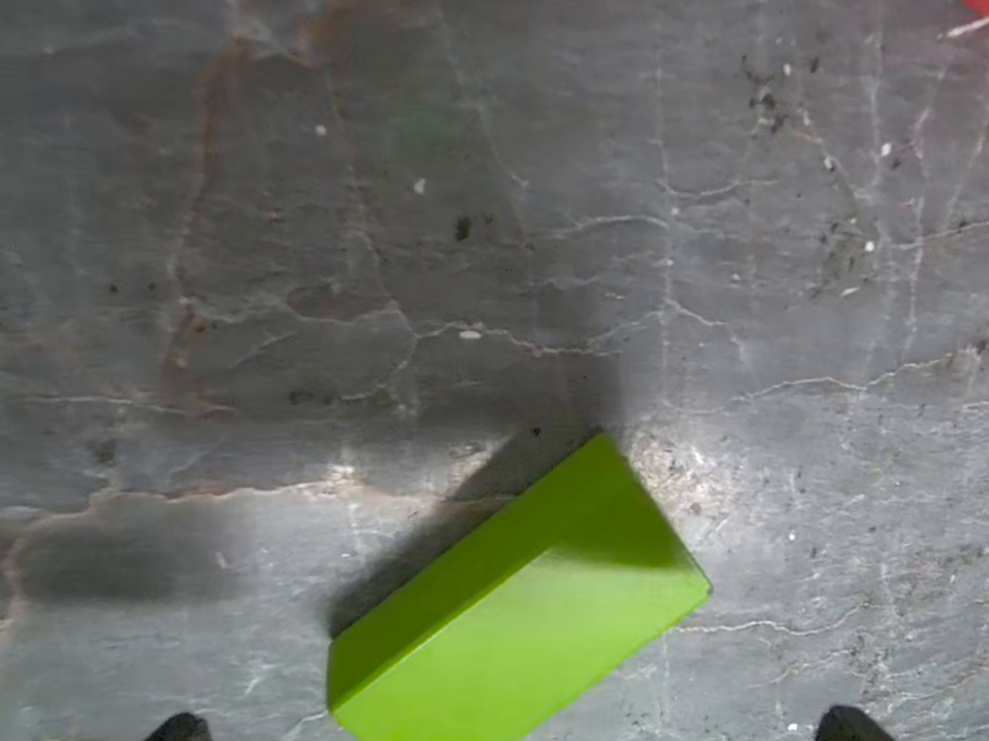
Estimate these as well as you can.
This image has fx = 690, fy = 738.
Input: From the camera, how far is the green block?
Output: 110 millimetres
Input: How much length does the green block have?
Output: 60 millimetres
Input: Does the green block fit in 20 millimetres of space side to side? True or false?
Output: false
